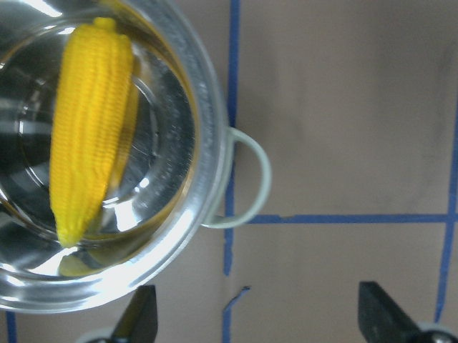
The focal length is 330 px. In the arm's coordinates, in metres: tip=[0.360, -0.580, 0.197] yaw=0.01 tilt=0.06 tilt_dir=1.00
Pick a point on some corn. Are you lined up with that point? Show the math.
Corn: at (96, 101)
Where the gripper would land: (237, 216)
Offset right in the picture ≈ -0.108 m
Offset up in the picture ≈ 0.108 m
Picture right, in the arm's axes = (cos(yaw), sin(yaw)) = (cos(0.01), sin(0.01)) = (1.000, 0.010)
Picture up, in the arm's axes = (-sin(yaw), cos(yaw)) = (-0.010, 1.000)
Move = offset right · picture right + offset up · picture up = -0.108 · (1.000, 0.010) + 0.108 · (-0.010, 1.000) = (-0.109, 0.107) m
New position = tip + move = (0.360, -0.580) + (-0.109, 0.107) = (0.251, -0.473) m
Length of the move = √((-0.109)² + 0.107²) = 0.153 m
Lined up (within 0.02 m)? 0.153 ≥ 0.02, so no
